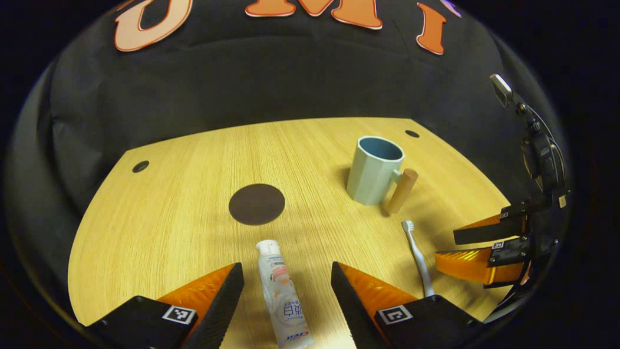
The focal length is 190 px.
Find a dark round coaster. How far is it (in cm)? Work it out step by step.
Location: (257, 204)
Edges: (228, 204), (284, 204)
Size in the image = 284 - 228 = 56 px
Real size ≈ 8.8 cm
Distance from the camera = focal length · real size / size in the image = 190 · 8.8 / 56 = 29.9 cm
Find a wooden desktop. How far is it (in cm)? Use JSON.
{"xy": [182, 207], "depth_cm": 27.9}
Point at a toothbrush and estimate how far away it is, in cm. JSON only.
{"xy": [418, 254], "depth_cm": 19.8}
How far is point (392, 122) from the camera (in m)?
0.56
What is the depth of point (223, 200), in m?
0.29
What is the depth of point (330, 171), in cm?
34.3
